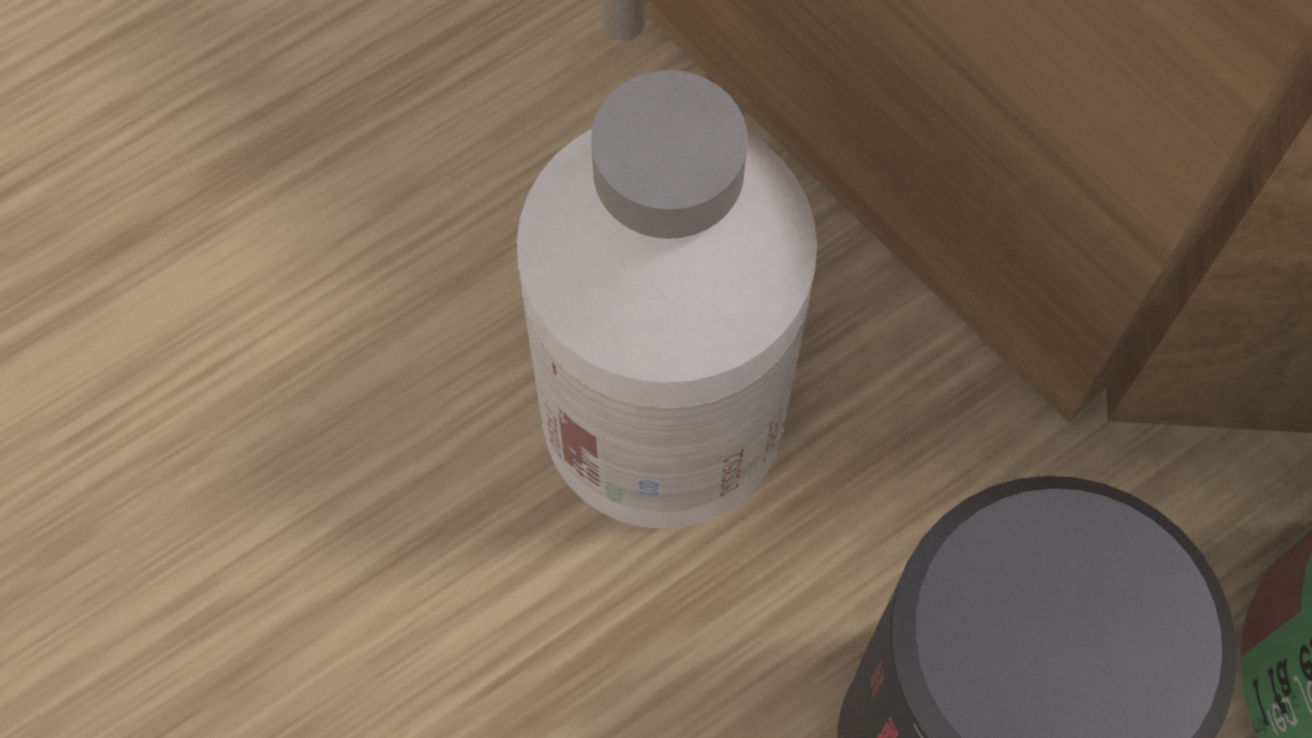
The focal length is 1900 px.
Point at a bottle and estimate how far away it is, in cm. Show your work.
Location: (665, 302)
Endpoints: (526, 318), (811, 280)
Span in the image = sqrt((811 - 526)^2 + (318 - 280)^2) = 288 px
True span: about 6.1 cm
Distance from the camera = focal length * true span / span in the image = 1900 * 6.1 / 288 = 40.2 cm
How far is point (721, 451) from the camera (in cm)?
44.6
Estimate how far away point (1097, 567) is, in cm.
36.6
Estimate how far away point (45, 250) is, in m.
0.52
